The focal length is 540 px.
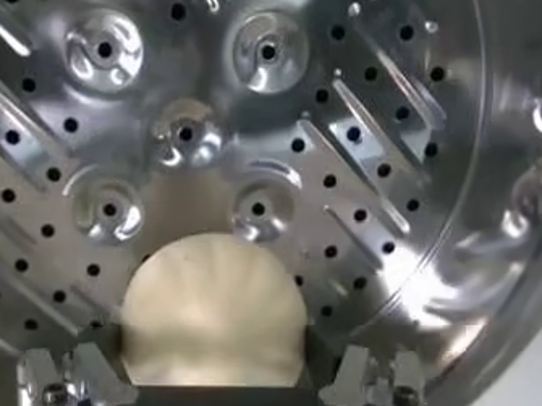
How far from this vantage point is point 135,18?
8.92 inches

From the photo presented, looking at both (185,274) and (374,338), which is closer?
(185,274)

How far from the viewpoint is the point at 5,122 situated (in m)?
0.228

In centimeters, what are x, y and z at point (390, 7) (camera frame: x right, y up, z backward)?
(5.1, 8.6, -24.8)

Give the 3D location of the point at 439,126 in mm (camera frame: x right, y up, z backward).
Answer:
(78, 36, -271)

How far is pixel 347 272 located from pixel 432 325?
0.049m

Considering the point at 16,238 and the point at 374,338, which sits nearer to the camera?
the point at 16,238

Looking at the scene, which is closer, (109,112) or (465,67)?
(109,112)

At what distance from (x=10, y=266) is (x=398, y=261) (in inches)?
7.73

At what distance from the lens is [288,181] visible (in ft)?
0.867

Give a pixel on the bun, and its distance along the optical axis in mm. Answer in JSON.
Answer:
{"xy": [211, 311], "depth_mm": 237}

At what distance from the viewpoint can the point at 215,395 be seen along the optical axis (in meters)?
0.162

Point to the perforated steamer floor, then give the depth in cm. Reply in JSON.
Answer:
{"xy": [182, 122], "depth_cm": 24.5}

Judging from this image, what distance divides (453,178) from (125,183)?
16.0 cm

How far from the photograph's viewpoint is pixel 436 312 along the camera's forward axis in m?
0.259

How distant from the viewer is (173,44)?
23.3 centimetres

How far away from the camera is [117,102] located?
0.775 feet

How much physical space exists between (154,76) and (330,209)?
107 mm

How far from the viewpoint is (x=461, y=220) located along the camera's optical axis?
0.908 feet
